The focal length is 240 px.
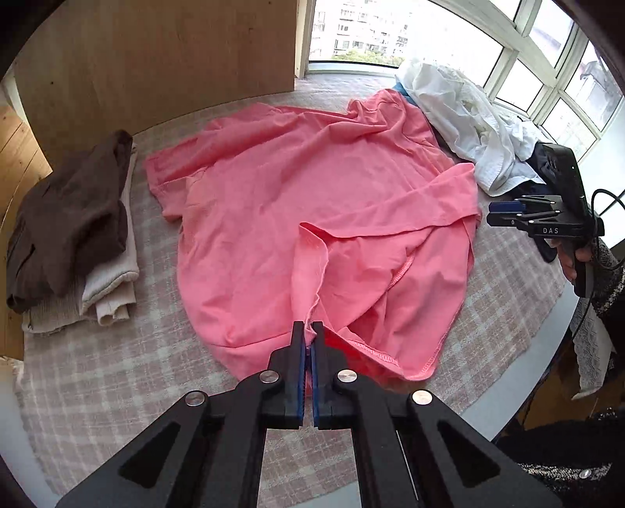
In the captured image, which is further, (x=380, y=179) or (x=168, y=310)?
(x=380, y=179)

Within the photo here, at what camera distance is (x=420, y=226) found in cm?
26.5

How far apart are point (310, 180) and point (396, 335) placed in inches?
8.34

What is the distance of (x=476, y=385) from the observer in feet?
0.672

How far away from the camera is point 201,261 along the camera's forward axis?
0.783 feet

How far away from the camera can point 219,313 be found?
21.5cm

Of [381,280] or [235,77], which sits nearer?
[381,280]

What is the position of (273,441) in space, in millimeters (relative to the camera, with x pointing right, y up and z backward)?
(-34, -164, -178)

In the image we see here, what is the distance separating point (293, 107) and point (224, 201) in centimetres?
22.5

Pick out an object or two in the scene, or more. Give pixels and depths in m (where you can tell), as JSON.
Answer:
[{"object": "wooden panel", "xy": [156, 58]}, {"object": "checked tablecloth", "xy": [97, 371]}, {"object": "pink shirt", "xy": [312, 195], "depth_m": 0.287}]

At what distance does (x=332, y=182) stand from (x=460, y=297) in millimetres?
214

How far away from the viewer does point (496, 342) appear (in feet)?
0.743

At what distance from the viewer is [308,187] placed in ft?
0.956

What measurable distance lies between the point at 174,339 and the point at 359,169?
31.3 centimetres

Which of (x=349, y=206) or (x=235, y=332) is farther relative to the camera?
(x=349, y=206)

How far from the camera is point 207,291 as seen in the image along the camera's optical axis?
222mm

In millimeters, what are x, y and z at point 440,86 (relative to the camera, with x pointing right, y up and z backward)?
(247, 336, -308)

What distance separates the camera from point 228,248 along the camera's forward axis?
248mm
